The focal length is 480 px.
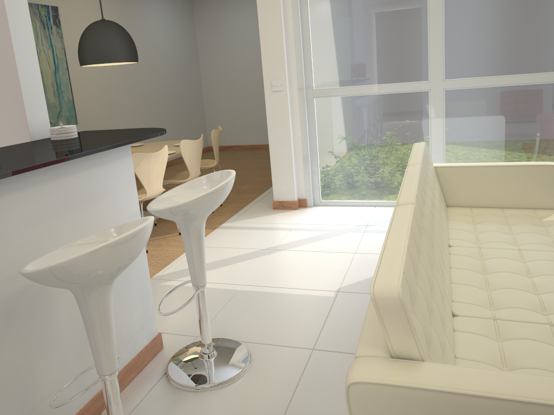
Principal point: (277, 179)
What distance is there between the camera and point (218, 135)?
566cm

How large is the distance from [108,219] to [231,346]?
3.14 feet

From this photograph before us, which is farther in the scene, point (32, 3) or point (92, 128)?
point (92, 128)

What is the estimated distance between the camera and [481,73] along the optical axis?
4.50m

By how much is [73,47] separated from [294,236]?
13.8ft

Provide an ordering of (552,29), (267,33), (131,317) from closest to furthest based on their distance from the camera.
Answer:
(131,317) → (552,29) → (267,33)

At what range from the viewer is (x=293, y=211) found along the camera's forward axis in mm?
5173

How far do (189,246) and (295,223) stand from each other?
2506 millimetres

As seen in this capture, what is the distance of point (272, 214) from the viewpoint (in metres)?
5.11

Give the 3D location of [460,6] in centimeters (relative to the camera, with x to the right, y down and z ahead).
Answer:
(169, -160, 443)

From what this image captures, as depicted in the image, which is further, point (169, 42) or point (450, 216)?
point (169, 42)

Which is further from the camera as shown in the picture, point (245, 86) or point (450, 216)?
point (245, 86)

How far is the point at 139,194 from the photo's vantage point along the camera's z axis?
15.1ft

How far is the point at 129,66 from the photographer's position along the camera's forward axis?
7529mm

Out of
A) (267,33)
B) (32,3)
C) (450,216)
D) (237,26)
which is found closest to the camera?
(450,216)

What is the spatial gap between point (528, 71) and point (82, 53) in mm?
4279

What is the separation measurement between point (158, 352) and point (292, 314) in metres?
0.83

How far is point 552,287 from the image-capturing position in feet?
6.97

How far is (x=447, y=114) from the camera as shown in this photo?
4680 mm

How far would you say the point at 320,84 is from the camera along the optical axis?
500cm

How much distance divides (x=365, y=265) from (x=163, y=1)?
674cm

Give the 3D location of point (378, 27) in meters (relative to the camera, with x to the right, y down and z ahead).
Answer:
(1.00, -1.49, 4.69)

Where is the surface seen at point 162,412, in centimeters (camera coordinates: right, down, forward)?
(-52, 106, 218)
